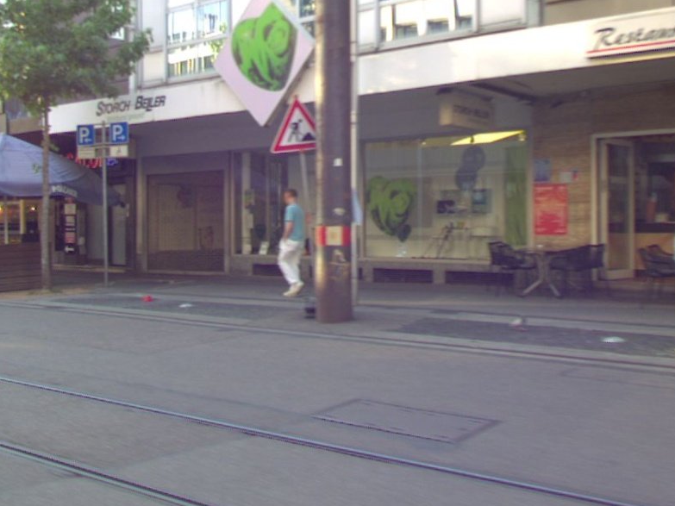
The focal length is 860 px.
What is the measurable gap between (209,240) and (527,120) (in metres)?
10.9

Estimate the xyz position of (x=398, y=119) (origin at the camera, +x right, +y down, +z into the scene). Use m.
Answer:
(1.18, -2.54, 16.75)

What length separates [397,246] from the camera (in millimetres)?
17892

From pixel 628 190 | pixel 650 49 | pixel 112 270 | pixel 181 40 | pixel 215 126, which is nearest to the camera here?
pixel 650 49

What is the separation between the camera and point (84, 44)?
49.8 feet

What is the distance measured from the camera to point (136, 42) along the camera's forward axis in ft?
69.9

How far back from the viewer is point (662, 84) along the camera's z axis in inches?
532

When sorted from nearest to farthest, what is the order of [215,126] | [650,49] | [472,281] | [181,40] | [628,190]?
[650,49], [628,190], [472,281], [215,126], [181,40]

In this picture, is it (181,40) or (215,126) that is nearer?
(215,126)

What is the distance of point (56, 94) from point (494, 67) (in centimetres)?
881

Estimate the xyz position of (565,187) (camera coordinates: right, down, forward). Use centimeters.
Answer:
(379, -107, 1452)

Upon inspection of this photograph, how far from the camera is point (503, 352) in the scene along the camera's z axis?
362 inches

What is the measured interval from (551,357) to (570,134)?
648 cm

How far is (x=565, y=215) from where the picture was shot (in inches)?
572

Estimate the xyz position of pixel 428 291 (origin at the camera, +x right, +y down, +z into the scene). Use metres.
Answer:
(1.55, 0.64, 14.97)

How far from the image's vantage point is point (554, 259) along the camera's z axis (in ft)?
48.0

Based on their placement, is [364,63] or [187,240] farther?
[187,240]

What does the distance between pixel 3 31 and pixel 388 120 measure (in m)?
8.01

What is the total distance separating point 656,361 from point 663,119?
6.17 m

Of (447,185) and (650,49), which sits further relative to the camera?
(447,185)

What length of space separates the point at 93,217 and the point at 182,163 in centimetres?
426

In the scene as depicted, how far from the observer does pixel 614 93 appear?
548 inches

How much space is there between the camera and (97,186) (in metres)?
20.0
